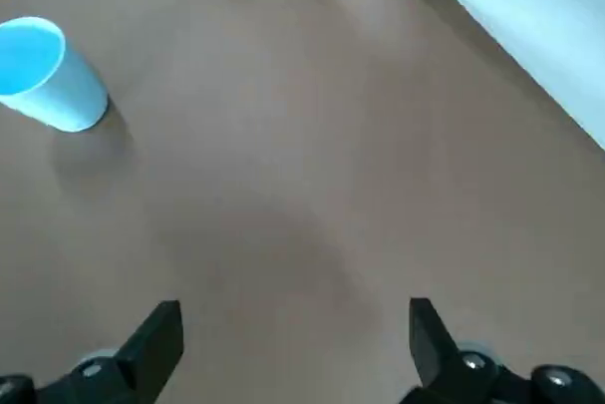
the blue cup at 50,84 offset from gripper (L/R) (millimeters) = 209 left
the blue cup at 50,84 along-axis offset from the jaw tips (millimeters) = 164
the blue cup at 50,84 vert. offset from the tool axis, wrist cam (millimeters) = 102 up
